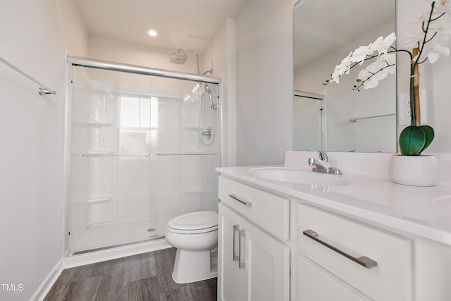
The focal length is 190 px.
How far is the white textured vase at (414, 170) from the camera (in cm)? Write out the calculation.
Opposite edges: (388, 170), (440, 171)
Real size ~ 16.8 cm
Apparent size = sqrt((440 - 388)**2 + (171 - 170)**2) = 52 px
Depth = focal length * real size / apparent size = 190 * 16.8 / 52 = 61.4 cm
